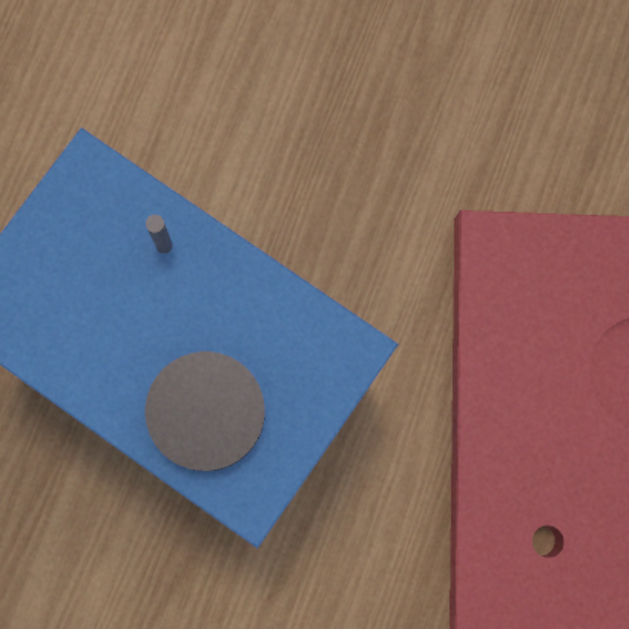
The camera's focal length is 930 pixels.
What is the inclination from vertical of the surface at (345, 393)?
~90°.
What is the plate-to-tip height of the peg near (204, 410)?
~0.006 m.
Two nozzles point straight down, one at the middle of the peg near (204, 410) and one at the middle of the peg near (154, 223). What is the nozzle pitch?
~0.043 m.
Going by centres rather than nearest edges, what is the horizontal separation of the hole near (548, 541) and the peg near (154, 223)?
~0.135 m.
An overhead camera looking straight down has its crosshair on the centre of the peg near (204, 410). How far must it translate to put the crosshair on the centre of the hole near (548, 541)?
~0.107 m.
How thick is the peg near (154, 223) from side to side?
~0.004 m.
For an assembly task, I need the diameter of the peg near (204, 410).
~0.028 m.
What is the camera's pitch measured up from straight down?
~11°.
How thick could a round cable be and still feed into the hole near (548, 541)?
~0.010 m.
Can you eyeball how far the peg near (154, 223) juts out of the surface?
~0.019 m.
